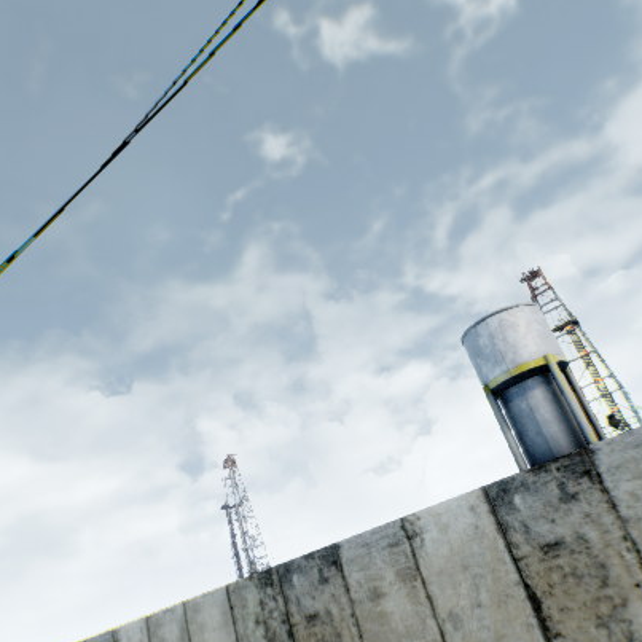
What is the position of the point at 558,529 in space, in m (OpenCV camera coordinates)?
(2.64, 2.35, 5.42)

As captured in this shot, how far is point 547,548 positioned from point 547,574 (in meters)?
0.27

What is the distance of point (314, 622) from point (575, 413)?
18412 millimetres

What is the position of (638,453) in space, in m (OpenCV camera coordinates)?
(3.30, 1.41, 5.14)

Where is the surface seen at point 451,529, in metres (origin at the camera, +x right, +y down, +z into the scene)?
(1.64, 2.66, 6.15)

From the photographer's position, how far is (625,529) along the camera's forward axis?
5.04m

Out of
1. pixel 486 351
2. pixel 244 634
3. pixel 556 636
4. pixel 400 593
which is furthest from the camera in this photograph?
pixel 486 351

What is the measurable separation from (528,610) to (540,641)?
12.3 inches

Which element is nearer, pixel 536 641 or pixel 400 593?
pixel 536 641

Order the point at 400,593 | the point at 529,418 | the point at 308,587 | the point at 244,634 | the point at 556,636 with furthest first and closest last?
the point at 529,418, the point at 244,634, the point at 308,587, the point at 400,593, the point at 556,636

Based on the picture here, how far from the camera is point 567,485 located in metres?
5.47

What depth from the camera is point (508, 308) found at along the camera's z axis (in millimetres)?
24388

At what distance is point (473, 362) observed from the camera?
83.5 feet

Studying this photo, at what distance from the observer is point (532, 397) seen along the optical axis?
2292cm

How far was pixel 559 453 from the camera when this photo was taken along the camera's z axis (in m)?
21.6

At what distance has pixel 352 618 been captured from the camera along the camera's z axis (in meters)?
6.70

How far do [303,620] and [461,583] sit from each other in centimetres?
266

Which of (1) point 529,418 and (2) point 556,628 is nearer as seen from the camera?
(2) point 556,628

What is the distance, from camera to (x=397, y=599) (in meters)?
6.37

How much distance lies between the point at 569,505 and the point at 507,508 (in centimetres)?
69

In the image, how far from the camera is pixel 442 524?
246 inches

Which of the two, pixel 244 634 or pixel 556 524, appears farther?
pixel 244 634

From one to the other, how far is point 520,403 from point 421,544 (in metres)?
18.7
